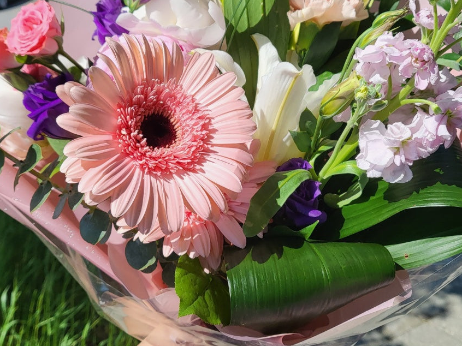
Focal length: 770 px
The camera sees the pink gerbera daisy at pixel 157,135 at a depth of 17 inches.
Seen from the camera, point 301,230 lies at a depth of 18 inches.
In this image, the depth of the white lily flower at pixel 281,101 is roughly 18 inches.
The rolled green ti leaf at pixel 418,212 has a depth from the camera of 19 inches.
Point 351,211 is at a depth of 19 inches.
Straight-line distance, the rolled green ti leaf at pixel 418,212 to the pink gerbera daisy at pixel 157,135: 7 inches.
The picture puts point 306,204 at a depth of 18 inches.
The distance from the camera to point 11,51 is 19 inches.
